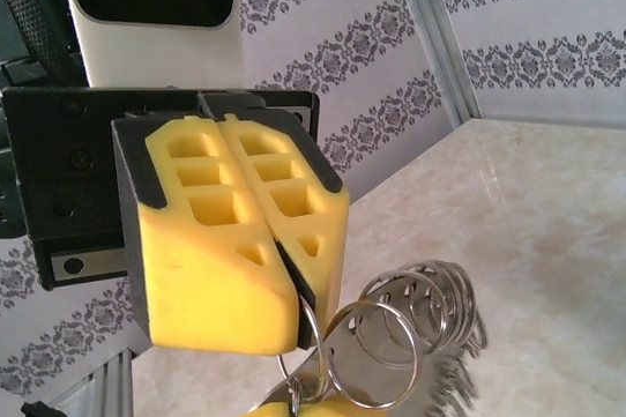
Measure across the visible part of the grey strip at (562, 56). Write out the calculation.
Physical span ≈ 6.8 cm
Opposite edges: (562, 36), (564, 87)
Apparent span = sqrt((564 - 562)^2 + (87 - 36)^2) = 51 px
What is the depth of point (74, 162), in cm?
13.0
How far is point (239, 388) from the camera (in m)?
0.53
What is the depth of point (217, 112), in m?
0.13
